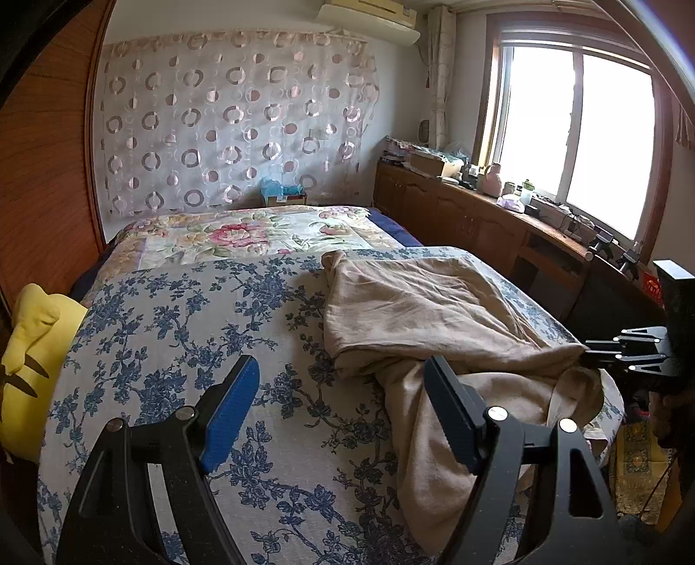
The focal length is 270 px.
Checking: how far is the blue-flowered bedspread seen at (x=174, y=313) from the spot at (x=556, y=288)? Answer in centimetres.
About 175.8 cm
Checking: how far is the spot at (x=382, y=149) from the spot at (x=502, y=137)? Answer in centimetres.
About 105.2 cm
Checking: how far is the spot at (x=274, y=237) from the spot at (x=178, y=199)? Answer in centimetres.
About 119.7 cm
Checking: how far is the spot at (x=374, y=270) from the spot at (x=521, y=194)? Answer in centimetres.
About 159.7 cm
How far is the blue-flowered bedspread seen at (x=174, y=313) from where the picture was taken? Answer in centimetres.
About 25.8 cm
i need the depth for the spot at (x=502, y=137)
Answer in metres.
About 1.516 m
